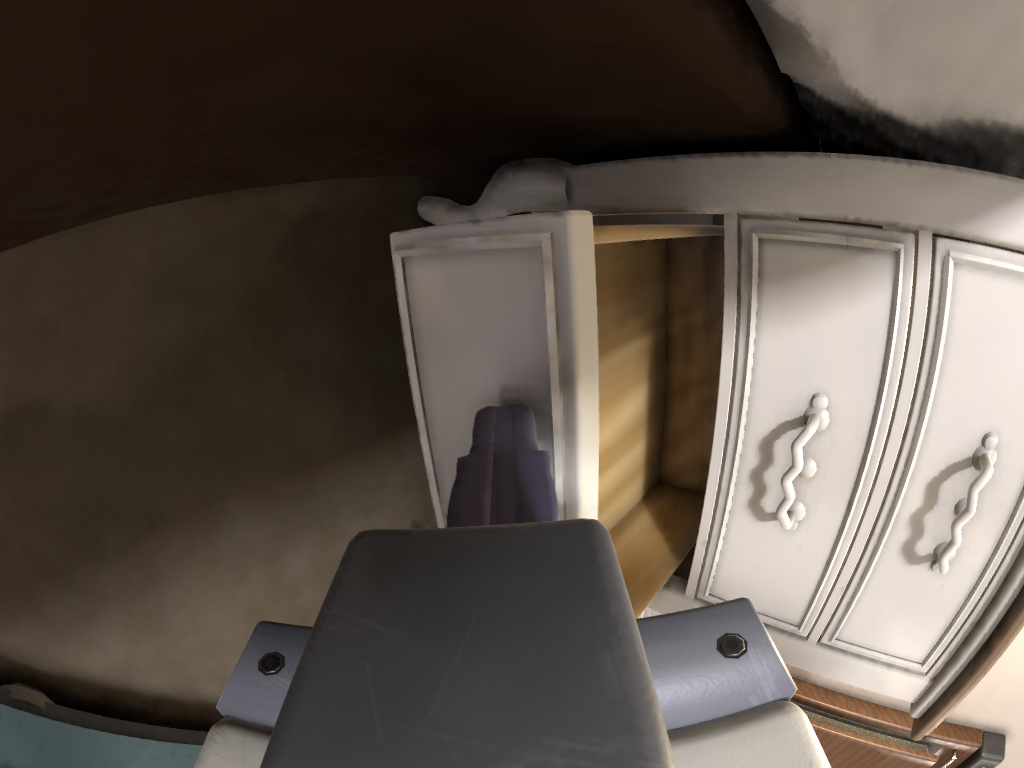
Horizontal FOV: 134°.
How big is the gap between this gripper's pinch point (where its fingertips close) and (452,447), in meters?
0.055

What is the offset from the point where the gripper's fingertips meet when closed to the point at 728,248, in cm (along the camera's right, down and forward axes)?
(13.3, -9.8, 6.7)

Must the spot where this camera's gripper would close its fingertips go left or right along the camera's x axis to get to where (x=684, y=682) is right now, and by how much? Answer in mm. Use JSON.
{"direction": "right", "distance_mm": 25}

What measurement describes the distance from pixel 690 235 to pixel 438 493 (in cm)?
21.3

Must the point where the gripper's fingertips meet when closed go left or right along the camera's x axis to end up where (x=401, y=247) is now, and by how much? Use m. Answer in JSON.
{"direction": "left", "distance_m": 0.048}

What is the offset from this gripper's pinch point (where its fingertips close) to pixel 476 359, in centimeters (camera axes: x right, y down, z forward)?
(-1.2, -2.6, 1.1)

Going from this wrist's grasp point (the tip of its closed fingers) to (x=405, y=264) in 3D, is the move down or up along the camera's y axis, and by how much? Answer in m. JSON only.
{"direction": "up", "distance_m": 0.071}

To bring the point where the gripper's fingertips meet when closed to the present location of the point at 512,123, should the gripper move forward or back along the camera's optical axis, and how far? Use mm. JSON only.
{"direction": "forward", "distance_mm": 25}

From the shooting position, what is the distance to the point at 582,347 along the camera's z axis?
0.144 metres

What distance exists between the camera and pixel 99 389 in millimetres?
231

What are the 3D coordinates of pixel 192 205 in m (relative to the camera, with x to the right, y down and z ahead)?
(-0.251, -0.140, 0.261)

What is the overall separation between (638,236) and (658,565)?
0.960 feet

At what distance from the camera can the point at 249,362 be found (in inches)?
12.84

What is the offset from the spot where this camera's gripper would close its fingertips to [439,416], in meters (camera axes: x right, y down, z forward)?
(-0.033, 0.000, 0.045)

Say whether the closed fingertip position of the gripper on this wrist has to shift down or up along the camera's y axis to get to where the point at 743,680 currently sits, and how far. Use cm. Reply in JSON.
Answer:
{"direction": "down", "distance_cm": 2.3}

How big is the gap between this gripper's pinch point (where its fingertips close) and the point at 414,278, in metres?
0.080

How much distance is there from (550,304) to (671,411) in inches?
13.75

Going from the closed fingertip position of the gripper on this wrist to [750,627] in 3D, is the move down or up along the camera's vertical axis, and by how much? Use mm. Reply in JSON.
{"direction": "down", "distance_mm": 20}

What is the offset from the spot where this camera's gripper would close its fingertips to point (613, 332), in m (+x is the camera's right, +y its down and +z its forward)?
(0.084, -0.057, 0.177)

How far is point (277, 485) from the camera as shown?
36.1 centimetres
